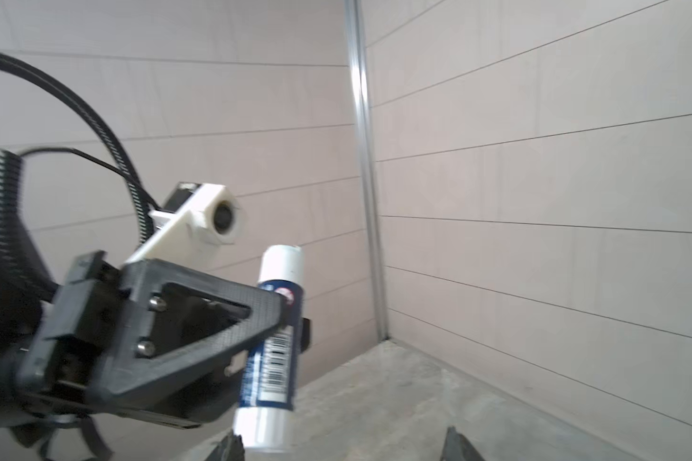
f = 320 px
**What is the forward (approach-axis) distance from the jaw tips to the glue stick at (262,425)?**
Something like 2.9 centimetres.

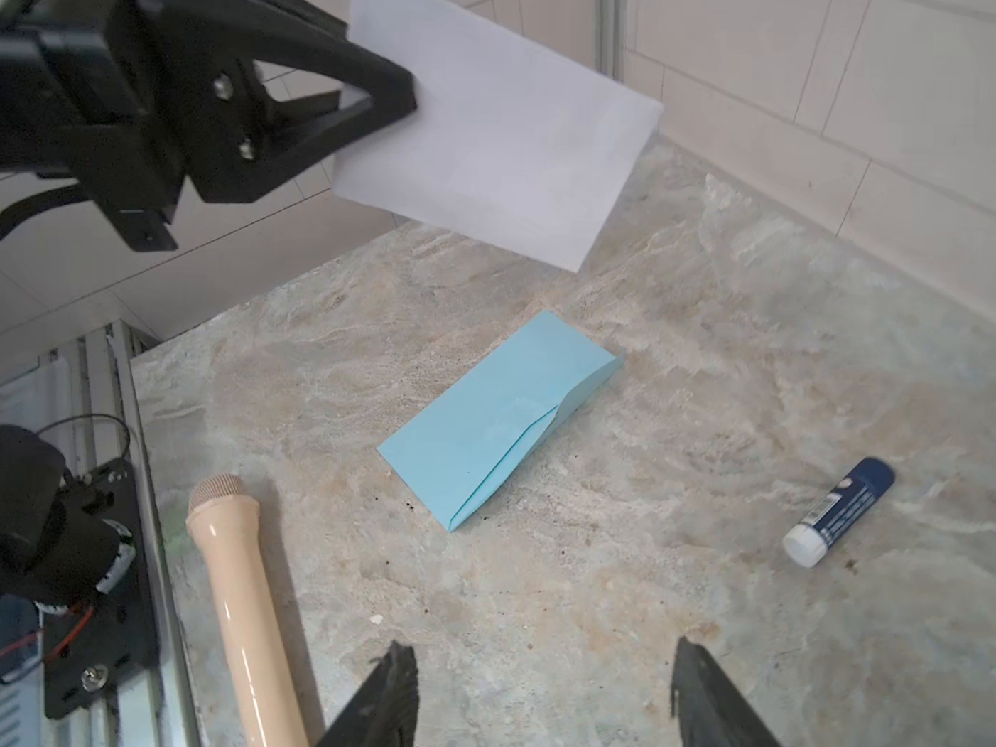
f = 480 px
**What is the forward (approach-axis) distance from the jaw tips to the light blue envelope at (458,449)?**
Something like 30.7 centimetres.

